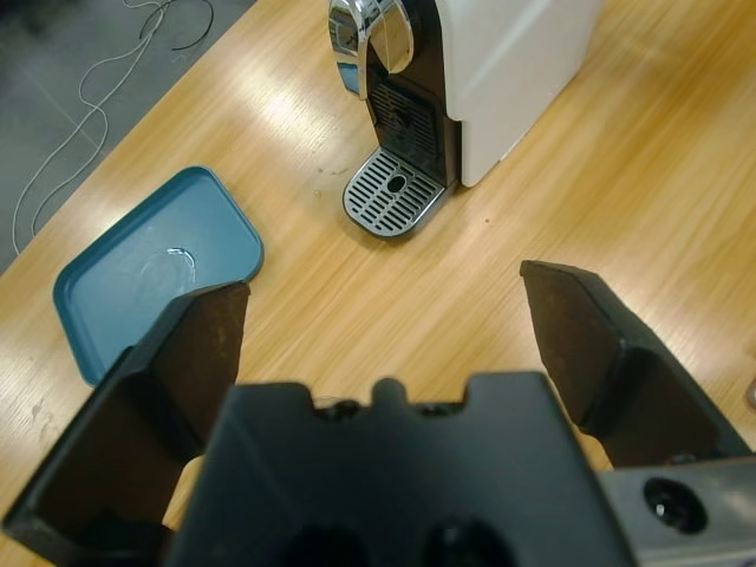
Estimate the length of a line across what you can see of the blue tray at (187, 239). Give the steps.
True span ≈ 24.2 cm
Edges: (64, 329), (238, 209)
Span in pixels = √((238 - 64)² + (329 - 209)²) = 211 px
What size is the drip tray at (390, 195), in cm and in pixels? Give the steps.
True span ≈ 7.4 cm
Edges: (365, 228), (411, 167)
Span in pixels = √((411 - 365)² + (228 - 167)²) = 76 px
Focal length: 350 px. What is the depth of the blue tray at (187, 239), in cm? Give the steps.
Depth = focal length × true span / span in pixels = 350 × 24.2 / 211 = 40.1 cm
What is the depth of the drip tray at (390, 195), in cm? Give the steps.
Depth = focal length × true span / span in pixels = 350 × 7.4 / 76 = 34.1 cm
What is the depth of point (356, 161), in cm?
37.8
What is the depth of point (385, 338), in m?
0.325
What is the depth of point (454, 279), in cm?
32.5
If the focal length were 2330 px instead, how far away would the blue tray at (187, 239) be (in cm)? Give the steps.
Depth = focal length × true span / span in pixels = 2330 × 24.2 / 211 = 267.2 cm
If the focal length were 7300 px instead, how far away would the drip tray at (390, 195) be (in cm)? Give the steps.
Depth = focal length × true span / span in pixels = 7300 × 7.4 / 76 = 710.8 cm
